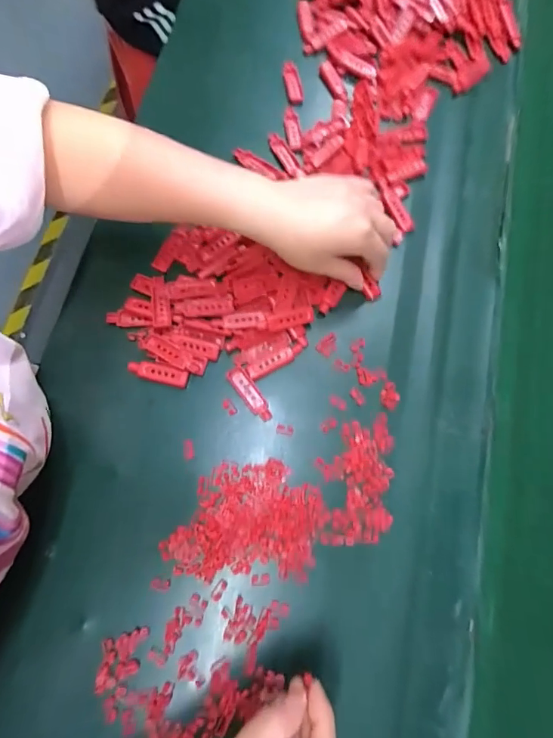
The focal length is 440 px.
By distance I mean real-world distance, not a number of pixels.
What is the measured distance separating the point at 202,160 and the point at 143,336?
0.528 feet

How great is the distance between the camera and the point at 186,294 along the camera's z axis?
0.408 m

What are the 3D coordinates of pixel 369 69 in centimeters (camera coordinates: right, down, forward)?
(10.4, -33.4, 48.7)

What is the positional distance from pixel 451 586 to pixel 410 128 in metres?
0.452

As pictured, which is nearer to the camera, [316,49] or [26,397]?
[26,397]

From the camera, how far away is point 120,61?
930 millimetres

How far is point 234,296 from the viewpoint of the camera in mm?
409

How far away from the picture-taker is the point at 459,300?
43.7cm

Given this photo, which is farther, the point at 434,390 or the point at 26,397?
the point at 434,390

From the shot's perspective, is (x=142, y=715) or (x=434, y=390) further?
(x=434, y=390)

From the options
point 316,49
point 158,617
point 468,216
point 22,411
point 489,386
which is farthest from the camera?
point 316,49

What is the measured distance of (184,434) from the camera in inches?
14.91

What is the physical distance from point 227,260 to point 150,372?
0.127 meters

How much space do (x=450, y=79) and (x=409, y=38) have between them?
66 millimetres

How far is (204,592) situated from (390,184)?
16.53 inches

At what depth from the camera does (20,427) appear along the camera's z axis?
0.976 ft

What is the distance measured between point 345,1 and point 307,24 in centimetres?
5.0

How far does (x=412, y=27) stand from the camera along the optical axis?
500mm

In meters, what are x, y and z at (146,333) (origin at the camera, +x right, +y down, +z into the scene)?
(-0.120, -0.032, 0.403)

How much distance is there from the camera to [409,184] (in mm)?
457

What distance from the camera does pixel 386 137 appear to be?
46.5 centimetres

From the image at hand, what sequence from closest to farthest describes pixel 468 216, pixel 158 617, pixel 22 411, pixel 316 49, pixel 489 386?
pixel 22 411 < pixel 158 617 < pixel 489 386 < pixel 468 216 < pixel 316 49

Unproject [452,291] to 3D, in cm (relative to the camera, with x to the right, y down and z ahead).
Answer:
(17.8, -7.8, 44.1)
